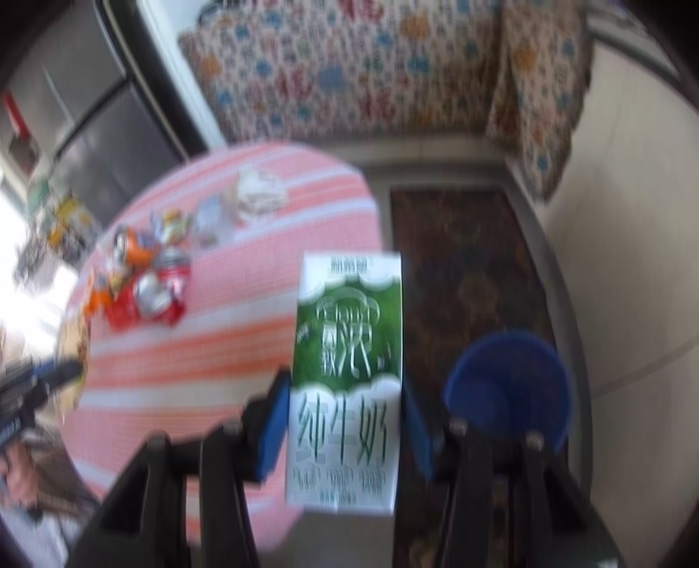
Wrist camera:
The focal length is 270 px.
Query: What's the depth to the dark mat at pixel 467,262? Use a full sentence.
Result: From the viewpoint of this photo, the dark mat at pixel 467,262 is 74.7 cm away.
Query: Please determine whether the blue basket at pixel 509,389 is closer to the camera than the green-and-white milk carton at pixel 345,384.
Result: no
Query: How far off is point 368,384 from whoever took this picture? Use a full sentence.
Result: Looking through the camera, point 368,384 is about 10.5 cm away.
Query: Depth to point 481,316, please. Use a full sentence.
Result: In this image, the depth of point 481,316 is roughly 66.1 cm.
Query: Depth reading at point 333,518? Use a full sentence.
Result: In camera coordinates, point 333,518 has a depth of 48.7 cm.
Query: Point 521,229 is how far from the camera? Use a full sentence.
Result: Judging by eye, point 521,229 is 77.2 cm from the camera.
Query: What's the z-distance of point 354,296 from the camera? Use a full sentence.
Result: Point 354,296 is at a depth of 11.8 cm.
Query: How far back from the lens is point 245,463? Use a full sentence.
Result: The distance between the camera and point 245,463 comes out to 6.6 cm.
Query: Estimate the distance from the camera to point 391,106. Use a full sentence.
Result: Seen from the camera, point 391,106 lies at a depth of 67.2 cm.
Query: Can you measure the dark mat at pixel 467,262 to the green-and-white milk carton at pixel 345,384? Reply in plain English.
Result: Straight-line distance, the dark mat at pixel 467,262 to the green-and-white milk carton at pixel 345,384: 75.6 cm.
